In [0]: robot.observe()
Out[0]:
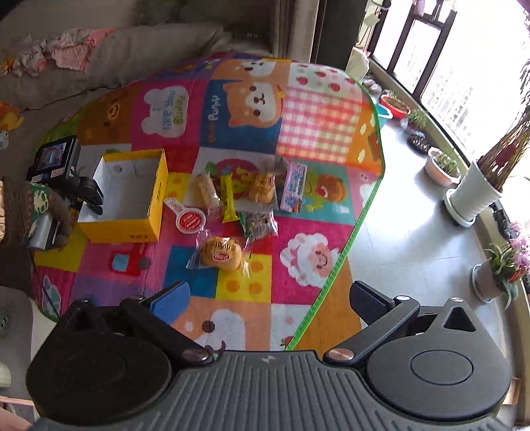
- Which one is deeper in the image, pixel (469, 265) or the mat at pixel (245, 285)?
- pixel (469, 265)
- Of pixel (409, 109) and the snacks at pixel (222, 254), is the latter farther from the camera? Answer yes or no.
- no
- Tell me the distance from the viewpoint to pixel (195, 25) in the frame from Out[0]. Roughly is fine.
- about 808 mm
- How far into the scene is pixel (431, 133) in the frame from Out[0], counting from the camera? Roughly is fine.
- about 1818 mm
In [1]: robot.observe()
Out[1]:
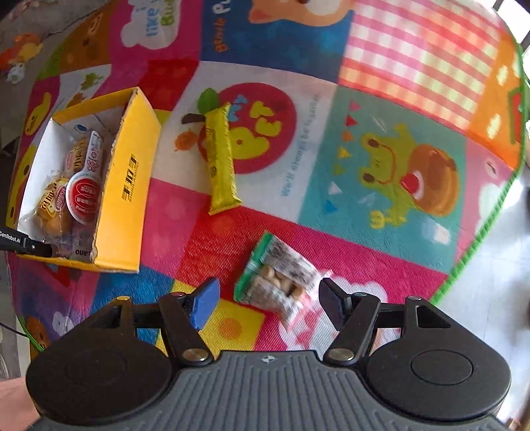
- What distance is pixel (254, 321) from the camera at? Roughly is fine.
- about 221 mm
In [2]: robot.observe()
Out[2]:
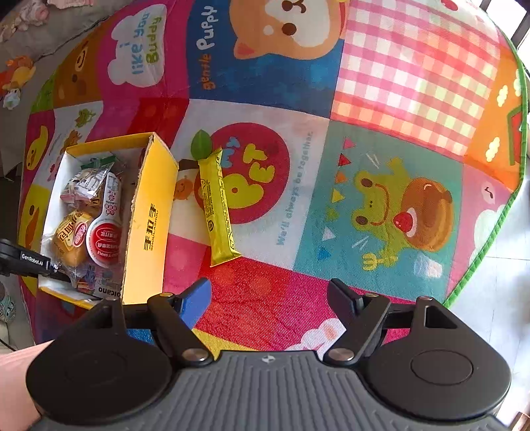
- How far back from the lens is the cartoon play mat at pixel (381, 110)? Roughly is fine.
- about 258 mm
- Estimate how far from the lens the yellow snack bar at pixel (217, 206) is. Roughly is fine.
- about 250 mm
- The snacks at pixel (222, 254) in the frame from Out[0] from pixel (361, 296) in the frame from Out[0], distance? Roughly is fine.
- about 335 mm
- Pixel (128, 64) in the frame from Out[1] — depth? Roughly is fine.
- about 312 mm
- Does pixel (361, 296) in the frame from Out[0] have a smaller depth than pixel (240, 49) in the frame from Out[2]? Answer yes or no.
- yes
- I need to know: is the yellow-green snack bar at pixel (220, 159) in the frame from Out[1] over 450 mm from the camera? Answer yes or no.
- no
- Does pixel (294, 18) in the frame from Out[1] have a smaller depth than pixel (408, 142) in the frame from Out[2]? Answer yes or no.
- yes
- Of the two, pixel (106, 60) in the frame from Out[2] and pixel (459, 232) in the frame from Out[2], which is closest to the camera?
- pixel (459, 232) in the frame from Out[2]
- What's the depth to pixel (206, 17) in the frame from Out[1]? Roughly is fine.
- about 238 mm
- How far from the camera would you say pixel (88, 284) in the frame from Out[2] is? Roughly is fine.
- about 229 mm
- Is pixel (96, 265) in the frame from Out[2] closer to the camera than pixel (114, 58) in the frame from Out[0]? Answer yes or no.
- yes
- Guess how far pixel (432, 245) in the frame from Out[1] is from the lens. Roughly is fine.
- about 235 mm
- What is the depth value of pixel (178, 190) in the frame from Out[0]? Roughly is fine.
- about 527 mm
